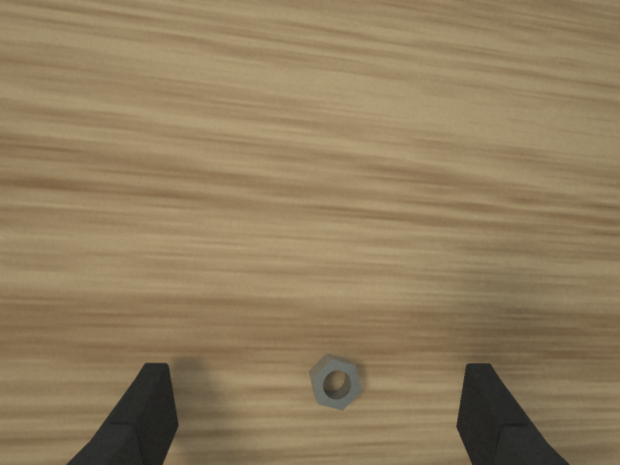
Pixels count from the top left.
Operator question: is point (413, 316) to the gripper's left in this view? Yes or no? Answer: No.
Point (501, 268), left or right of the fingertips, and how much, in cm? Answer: right: 7.6
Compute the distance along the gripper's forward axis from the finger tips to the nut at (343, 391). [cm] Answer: 1.2
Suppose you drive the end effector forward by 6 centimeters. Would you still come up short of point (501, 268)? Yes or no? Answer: No.
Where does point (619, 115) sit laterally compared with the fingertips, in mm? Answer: right: 135
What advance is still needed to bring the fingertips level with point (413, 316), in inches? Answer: 1.2
